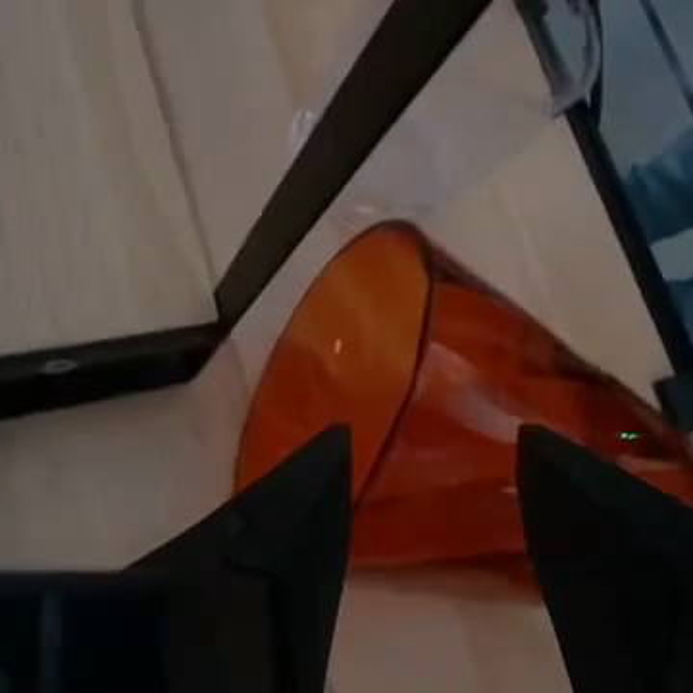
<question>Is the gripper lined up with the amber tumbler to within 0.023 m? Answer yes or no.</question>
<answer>Yes</answer>
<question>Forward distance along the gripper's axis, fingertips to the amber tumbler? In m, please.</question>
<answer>0.023 m</answer>
